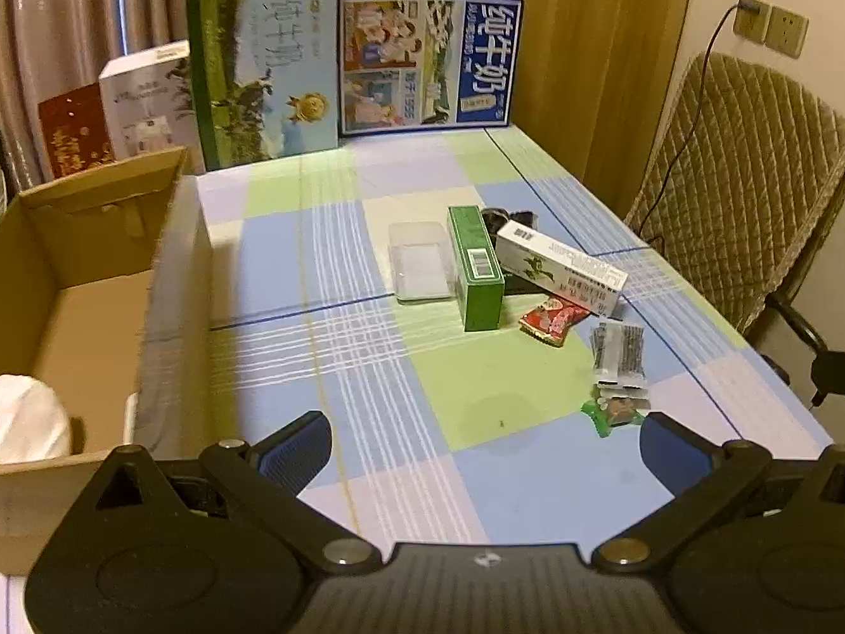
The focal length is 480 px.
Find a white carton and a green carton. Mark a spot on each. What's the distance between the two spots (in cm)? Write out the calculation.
White carton: pixel (560, 269), depth ≈ 42.9 cm
Green carton: pixel (479, 274), depth ≈ 38.3 cm
Gap across the image ≈ 7.4 cm
Depth gap = 42.9 - 38.3 = 4.6 cm
Distance = sqrt(gap across the image^2 + depth gap^2) = sqrt(7.4^2 + 4.6^2) = 8.7 cm
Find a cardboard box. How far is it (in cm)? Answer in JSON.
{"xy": [103, 254], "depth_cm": 37.6}
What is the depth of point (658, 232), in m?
1.026
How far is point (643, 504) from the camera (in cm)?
29.5
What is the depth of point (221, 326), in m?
0.378
